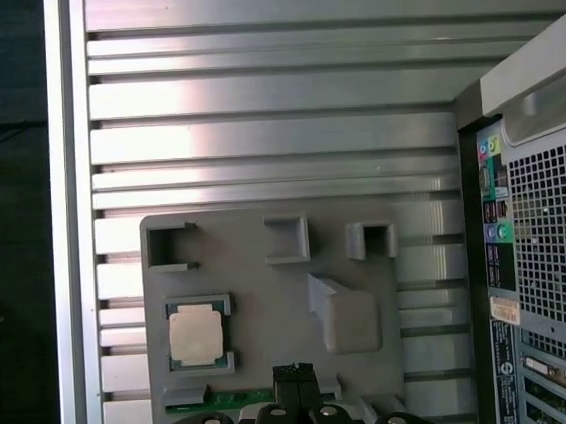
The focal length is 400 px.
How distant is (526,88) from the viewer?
25.8cm

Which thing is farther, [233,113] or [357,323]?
[233,113]

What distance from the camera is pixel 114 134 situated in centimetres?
35.0

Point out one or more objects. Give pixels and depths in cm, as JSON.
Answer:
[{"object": "cpu", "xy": [197, 336], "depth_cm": 32.0}, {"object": "green memory stick", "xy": [237, 396], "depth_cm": 32.3}]

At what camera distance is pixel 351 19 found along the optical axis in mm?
368

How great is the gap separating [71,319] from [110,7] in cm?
28.0

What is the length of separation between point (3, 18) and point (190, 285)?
1347mm

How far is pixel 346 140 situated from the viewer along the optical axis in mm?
359

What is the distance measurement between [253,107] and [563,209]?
9.63 inches

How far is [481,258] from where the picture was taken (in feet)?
1.115

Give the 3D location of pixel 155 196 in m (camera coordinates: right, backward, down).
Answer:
(-0.112, -0.349, -0.014)

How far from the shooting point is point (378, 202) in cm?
35.7

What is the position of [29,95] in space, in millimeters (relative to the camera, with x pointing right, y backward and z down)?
(-775, -1198, -356)

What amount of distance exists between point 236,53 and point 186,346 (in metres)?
0.257

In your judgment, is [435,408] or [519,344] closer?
[519,344]

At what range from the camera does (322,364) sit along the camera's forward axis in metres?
0.338

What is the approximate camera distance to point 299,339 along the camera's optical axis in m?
0.339

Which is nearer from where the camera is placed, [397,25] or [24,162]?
[397,25]
